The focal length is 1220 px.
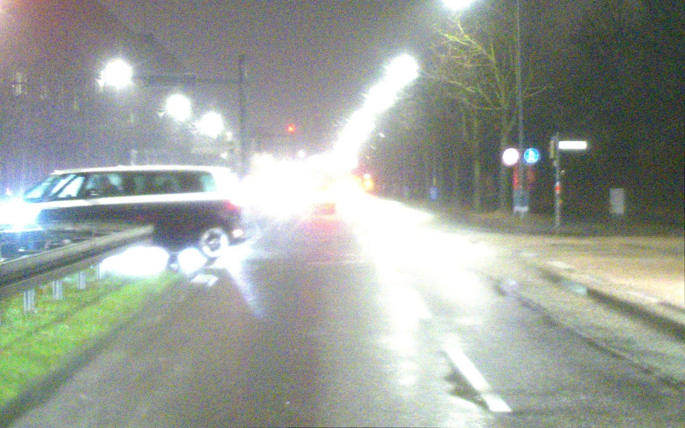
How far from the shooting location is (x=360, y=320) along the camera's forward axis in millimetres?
14166

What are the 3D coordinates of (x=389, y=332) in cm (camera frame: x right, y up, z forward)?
(53, -131, 1319)

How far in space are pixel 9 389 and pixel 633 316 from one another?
8.67m

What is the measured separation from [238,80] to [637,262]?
2550 centimetres

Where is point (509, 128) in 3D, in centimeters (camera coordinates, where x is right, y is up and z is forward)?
(733, 347, 5287)

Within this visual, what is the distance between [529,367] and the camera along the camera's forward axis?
10.5 metres

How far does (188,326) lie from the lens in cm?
1330

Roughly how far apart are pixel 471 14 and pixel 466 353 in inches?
1910

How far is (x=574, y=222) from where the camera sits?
45.9 metres

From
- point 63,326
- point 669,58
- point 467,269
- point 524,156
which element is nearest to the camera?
point 63,326

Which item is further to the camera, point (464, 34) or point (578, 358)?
point (464, 34)

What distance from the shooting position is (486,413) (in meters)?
8.39

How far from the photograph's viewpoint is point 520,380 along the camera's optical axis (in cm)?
993

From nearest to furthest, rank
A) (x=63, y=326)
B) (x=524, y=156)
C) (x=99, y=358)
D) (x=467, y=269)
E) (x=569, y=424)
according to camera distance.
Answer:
1. (x=569, y=424)
2. (x=99, y=358)
3. (x=63, y=326)
4. (x=467, y=269)
5. (x=524, y=156)

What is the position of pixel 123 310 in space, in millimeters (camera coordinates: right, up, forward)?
(-2354, -1087, 13277)

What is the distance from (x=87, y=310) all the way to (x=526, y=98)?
41.7m

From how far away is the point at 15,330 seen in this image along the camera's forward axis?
433 inches

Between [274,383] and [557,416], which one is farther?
[274,383]

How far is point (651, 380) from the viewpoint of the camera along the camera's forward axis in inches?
396

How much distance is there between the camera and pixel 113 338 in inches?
460

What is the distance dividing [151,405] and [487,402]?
244 centimetres

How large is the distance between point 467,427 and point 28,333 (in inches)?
180

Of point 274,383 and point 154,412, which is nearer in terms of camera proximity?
point 154,412
